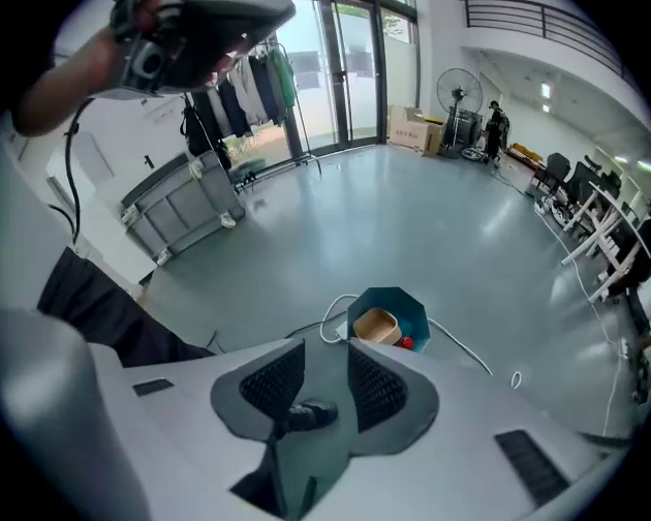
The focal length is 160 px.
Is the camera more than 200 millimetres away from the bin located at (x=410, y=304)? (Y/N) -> Y
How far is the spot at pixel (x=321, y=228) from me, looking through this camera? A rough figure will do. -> 1055 millimetres
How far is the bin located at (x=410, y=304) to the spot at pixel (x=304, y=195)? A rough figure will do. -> 1301 millimetres
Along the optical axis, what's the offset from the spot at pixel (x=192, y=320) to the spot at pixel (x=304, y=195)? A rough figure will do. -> 648 millimetres
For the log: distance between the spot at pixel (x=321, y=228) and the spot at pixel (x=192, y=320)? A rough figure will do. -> 1028 millimetres
